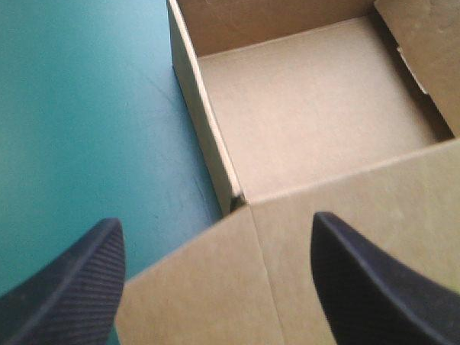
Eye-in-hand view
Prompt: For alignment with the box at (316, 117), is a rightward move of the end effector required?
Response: Yep

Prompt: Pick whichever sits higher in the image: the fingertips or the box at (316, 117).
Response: The box at (316, 117)

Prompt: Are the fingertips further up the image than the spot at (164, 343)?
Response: Yep

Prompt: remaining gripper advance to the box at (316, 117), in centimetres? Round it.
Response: 25

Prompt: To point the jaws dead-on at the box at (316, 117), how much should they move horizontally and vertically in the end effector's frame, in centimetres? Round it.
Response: right 10; down 4

